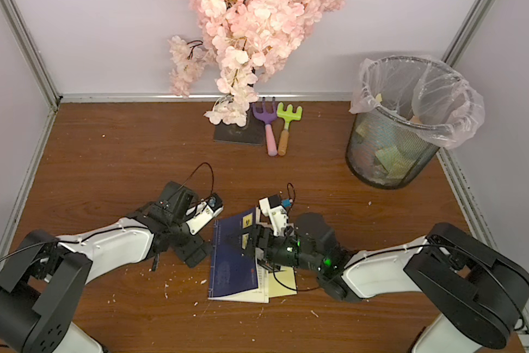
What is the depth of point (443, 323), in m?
0.54
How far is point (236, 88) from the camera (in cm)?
76.7
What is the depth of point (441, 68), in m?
0.92
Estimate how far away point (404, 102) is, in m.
1.03
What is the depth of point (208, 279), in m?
0.87
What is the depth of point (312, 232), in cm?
69.3
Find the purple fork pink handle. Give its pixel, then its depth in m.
(265, 116), 1.184 m
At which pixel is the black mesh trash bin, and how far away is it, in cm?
(406, 110), 103.3 cm
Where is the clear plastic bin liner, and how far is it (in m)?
(425, 96), 0.957 m
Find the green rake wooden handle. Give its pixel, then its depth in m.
(288, 114), 1.184 m
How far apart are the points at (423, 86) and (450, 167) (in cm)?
29.4
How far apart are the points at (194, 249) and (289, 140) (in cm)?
44.0
